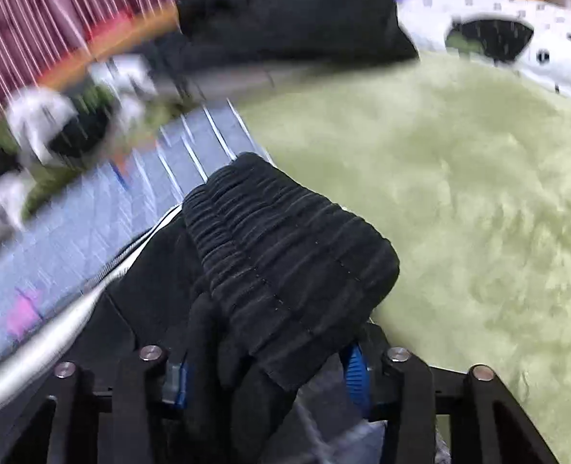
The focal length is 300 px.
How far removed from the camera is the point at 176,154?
1.227 ft

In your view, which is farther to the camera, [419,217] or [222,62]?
[222,62]

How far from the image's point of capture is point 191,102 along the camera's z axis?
510 millimetres

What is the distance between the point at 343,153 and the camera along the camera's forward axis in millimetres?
309

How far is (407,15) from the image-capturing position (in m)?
0.557

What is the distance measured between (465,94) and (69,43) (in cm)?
233.4

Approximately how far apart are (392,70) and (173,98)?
417 mm

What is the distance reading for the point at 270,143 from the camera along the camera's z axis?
0.374m

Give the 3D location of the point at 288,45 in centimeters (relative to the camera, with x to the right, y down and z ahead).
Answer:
(0.7, -31.3, 43.2)

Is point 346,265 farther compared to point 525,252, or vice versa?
point 525,252

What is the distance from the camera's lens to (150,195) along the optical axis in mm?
362

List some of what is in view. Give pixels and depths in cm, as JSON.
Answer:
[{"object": "bunched elastic waistband", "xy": [288, 259], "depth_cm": 11.0}, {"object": "green bedspread", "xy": [510, 205], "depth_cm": 19.2}]

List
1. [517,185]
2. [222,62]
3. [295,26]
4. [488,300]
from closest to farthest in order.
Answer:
[488,300]
[517,185]
[295,26]
[222,62]

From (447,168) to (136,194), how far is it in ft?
1.252

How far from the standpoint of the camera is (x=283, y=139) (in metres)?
0.373

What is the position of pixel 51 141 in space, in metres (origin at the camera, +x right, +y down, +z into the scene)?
(-0.426, -0.162, 0.399)

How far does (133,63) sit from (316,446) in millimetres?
678

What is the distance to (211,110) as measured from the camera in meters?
0.482
